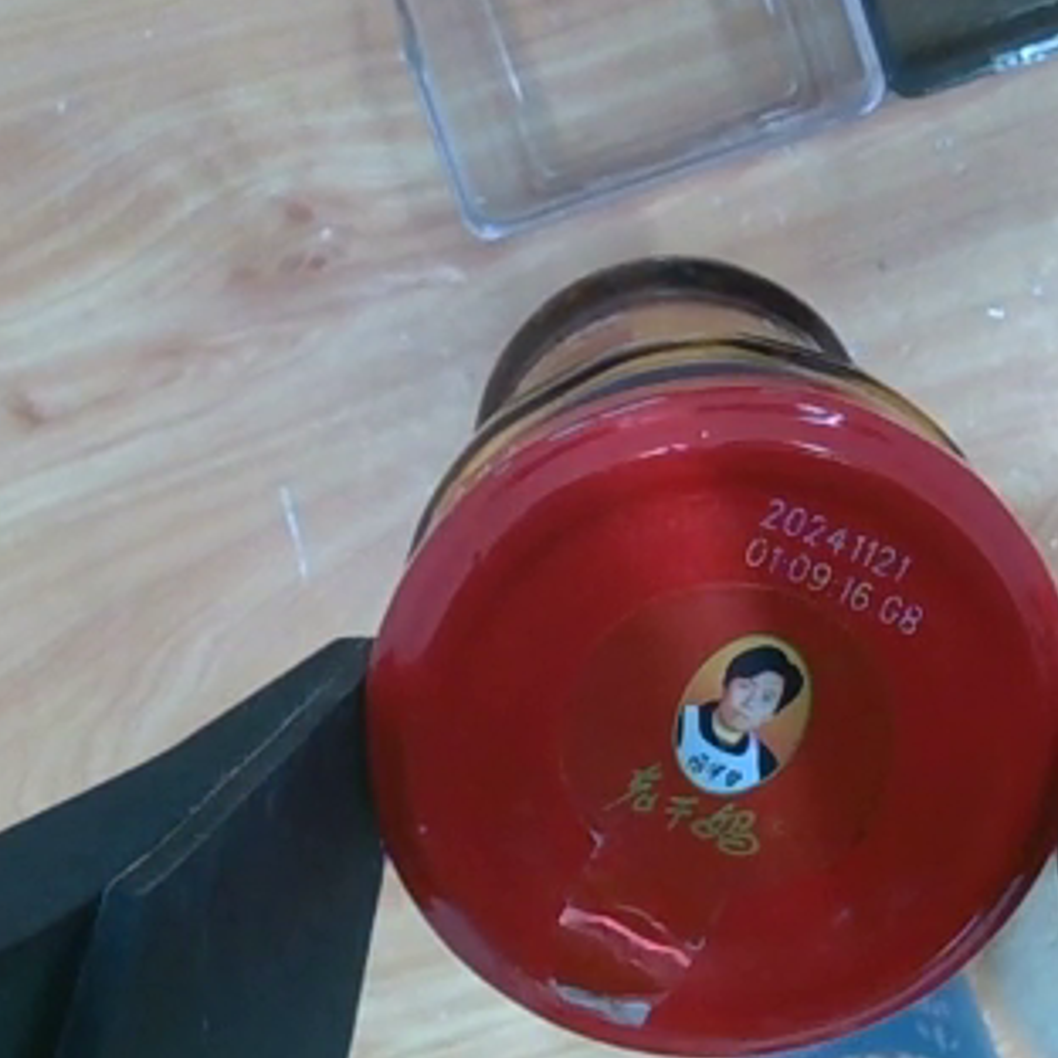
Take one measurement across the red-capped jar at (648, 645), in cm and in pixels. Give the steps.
Real span ≈ 6.4 cm
Endpoints: (423, 538), (1056, 840)
Span in pixels = √((1056 − 423)² + (840 − 538)²) = 701 px
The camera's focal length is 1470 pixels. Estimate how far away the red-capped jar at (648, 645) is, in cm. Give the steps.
Distance = focal length × real span ÷ span in pixels = 1470 × 6.4 ÷ 701 = 13.4 cm
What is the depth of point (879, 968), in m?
0.137
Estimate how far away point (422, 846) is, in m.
0.131
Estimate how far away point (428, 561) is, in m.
0.128
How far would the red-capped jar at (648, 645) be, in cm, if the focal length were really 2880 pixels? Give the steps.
Distance = focal length × real span ÷ span in pixels = 2880 × 6.4 ÷ 701 = 26.3 cm
